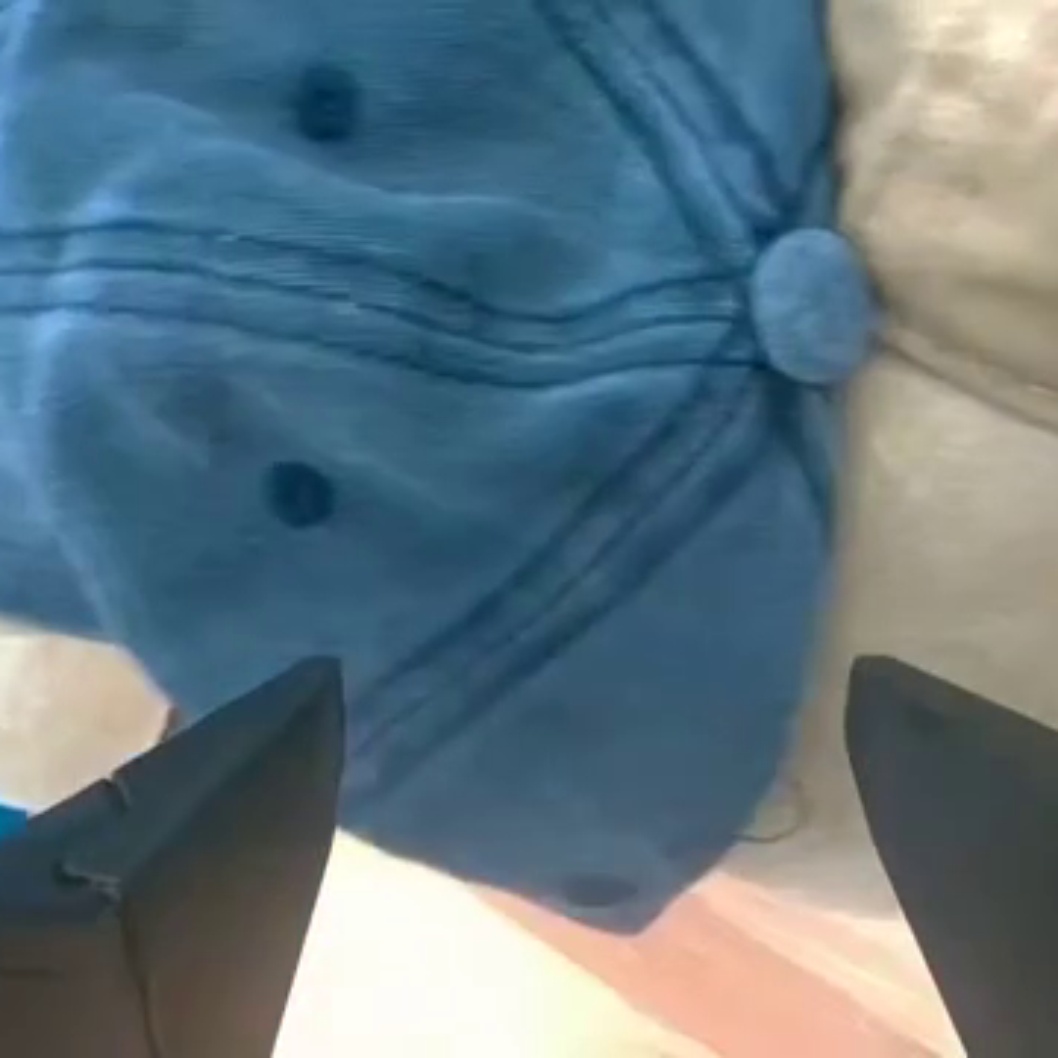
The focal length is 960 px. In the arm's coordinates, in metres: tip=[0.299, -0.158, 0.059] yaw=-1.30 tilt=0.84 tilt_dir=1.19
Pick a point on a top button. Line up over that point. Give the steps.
Top button: pixel (809, 295)
Where the gripper would land: (721, 687)
Offset right in the picture ≈ 0.018 m
Offset up in the picture ≈ 0.049 m
Picture right, in the arm's axes = (cos(yaw), sin(yaw)) = (cos(-1.30), sin(-1.30)) = (0.267, -0.964)
Picture up, in the arm's axes = (-sin(yaw), cos(yaw)) = (0.964, 0.267)
Move = offset right × picture right + offset up × picture up = 0.018 × (0.267, -0.964) + 0.049 × (0.964, 0.267) = (0.052, -0.004) m
New position = tip + move = (0.299, -0.158) + (0.052, -0.004) = (0.351, -0.162) m
Length of the move = √(0.052² + (-0.004)²) = 0.052 m
Already lined up (within 0.02 m)? 0.052 ≥ 0.02, so no
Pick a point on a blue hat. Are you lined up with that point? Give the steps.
Blue hat: pixel (301, 321)
Where the gripper would land: (721, 687)
Offset right in the picture ≈ -0.032 m
Offset up in the picture ≈ 0.047 m
Picture right, in the arm's axes = (cos(yaw), sin(yaw)) = (cos(-1.30), sin(-1.30)) = (0.267, -0.964)
Picture up, in the arm's axes = (-sin(yaw), cos(yaw)) = (0.964, 0.267)
Move = offset right × picture right + offset up × picture up = -0.032 × (0.267, -0.964) + 0.047 × (0.964, 0.267) = (0.037, 0.043) m
New position = tip + move = (0.299, -0.158) + (0.037, 0.043) = (0.336, -0.115) m
Length of the move = √(0.037² + 0.043²) = 0.057 m
Lined up (within 0.02 m)? 0.057 ≥ 0.02, so no
